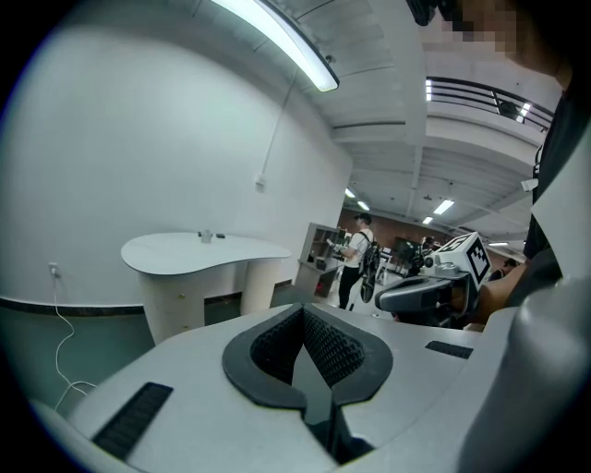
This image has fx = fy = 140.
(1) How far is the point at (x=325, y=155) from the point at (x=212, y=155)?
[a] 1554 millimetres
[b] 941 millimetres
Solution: [a] 1554 millimetres
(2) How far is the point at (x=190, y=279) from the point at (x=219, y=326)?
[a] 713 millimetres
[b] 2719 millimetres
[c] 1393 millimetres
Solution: [a] 713 millimetres
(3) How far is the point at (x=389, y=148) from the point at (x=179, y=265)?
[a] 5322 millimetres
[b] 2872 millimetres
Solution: [b] 2872 millimetres
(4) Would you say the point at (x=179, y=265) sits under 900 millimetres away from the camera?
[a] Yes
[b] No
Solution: [a] Yes
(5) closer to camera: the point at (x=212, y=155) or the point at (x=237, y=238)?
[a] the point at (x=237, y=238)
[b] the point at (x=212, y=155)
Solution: [b] the point at (x=212, y=155)
